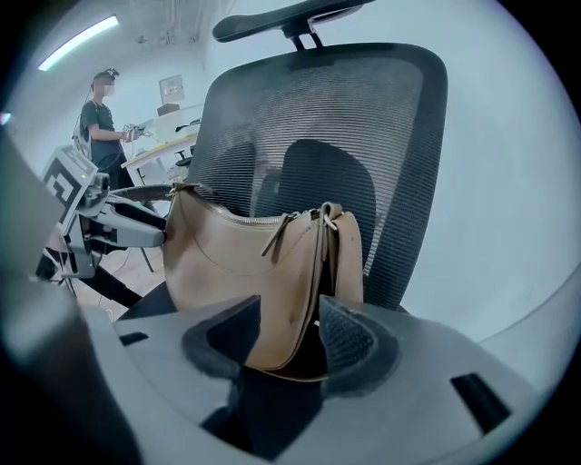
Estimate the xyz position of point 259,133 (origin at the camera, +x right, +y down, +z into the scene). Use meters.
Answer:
(-0.052, -0.160, 0.195)

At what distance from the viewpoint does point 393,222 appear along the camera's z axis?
0.132 meters

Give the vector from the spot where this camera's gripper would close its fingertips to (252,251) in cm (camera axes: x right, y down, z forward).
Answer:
(-3.0, -3.3, 2.5)

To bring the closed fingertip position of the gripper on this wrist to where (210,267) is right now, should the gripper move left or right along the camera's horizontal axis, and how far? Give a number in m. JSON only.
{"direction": "left", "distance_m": 0.087}

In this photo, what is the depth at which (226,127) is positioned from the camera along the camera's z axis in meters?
0.229

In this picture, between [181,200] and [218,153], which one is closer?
[181,200]

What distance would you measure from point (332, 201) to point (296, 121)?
135 millimetres

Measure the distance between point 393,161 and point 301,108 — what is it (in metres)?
0.154

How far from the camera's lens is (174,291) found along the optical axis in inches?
5.93

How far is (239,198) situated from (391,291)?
9.74 inches

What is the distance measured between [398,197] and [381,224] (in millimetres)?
37

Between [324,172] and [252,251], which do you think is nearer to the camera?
[252,251]

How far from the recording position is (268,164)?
7.48 inches

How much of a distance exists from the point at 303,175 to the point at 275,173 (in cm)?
4.3

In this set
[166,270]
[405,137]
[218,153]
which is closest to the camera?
[405,137]

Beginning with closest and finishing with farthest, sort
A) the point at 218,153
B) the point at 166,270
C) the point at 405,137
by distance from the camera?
the point at 405,137, the point at 166,270, the point at 218,153

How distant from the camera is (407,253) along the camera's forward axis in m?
0.123

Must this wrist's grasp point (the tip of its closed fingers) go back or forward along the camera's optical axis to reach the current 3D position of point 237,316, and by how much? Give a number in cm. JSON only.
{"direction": "back", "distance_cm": 3.9}

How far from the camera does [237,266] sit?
0.136 meters

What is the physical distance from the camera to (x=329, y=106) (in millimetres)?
155

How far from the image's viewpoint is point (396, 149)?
0.421 feet

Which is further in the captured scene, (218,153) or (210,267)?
(218,153)

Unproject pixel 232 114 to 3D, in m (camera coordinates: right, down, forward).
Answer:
(-0.122, -0.245, 0.225)

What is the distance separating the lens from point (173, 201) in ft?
0.557

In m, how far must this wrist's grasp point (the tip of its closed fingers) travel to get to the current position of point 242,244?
0.064

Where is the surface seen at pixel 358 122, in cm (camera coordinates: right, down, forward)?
(8.9, -14.4, 14.2)

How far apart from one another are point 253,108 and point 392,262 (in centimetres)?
33.3
